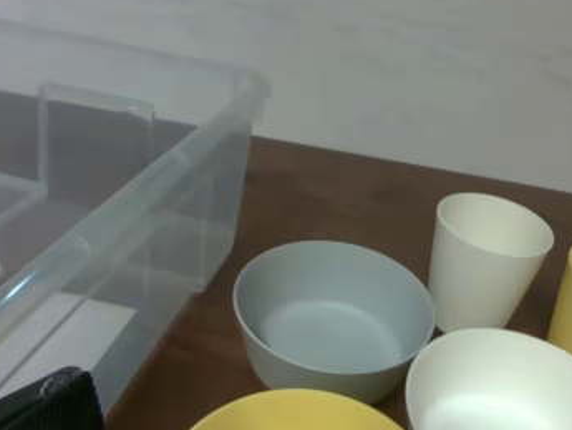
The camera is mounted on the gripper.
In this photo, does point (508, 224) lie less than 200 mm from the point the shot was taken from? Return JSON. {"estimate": false}
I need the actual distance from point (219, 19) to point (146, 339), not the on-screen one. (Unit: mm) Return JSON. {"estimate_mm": 380}
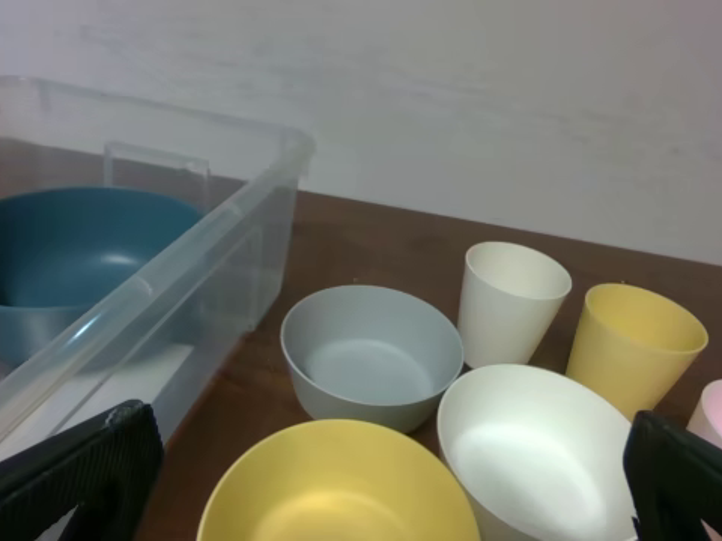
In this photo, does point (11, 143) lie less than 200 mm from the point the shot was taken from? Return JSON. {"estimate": false}
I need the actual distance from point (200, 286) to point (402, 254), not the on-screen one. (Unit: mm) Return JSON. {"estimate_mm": 288}
